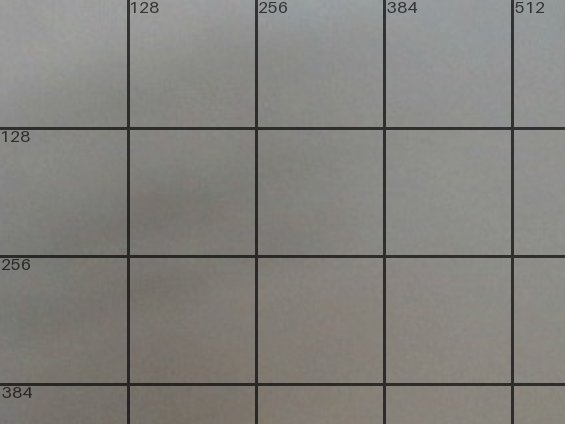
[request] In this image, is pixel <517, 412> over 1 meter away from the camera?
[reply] no
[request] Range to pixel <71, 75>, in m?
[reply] 0.506 meters
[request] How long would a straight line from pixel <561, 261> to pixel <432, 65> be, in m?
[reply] 0.162 meters
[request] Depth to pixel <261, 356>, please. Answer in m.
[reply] 0.568 meters
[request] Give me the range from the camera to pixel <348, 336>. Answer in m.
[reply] 0.562 meters
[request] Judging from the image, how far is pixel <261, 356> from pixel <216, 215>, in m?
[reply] 0.112 meters
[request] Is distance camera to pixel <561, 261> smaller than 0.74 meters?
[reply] yes
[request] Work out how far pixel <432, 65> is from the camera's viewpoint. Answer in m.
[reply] 0.504 meters
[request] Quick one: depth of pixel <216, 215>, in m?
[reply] 0.535 meters
